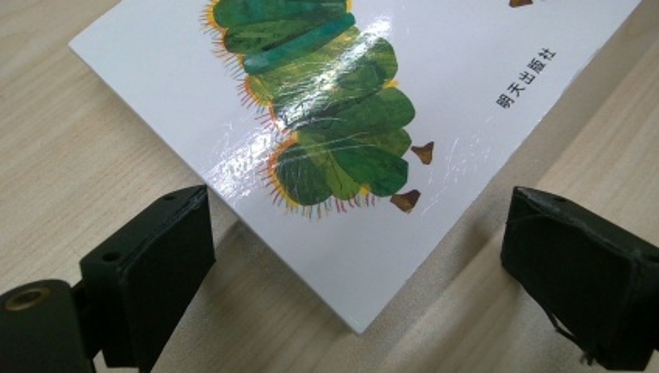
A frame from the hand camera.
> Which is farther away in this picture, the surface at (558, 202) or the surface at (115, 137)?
the surface at (115, 137)
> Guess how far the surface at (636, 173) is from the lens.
roughly 11.0 centimetres
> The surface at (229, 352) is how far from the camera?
roughly 9.0 centimetres
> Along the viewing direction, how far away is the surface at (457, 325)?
roughly 9.3 centimetres
